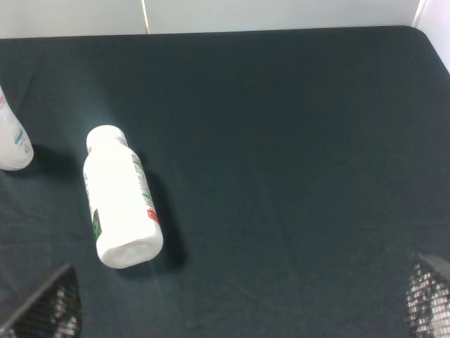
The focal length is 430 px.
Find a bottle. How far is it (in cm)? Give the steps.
Location: (127, 230)
Edge pixels: (89, 203), (147, 187)
Apparent size = sqrt((147 - 89)^2 + (203 - 187)^2) = 60 px
Actual size ≈ 5.4 cm
Distance = focal length * actual size / apparent size = 430 * 5.4 / 60 = 38.7 cm
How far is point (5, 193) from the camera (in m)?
0.447
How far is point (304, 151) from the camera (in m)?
0.493
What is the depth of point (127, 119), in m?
0.524
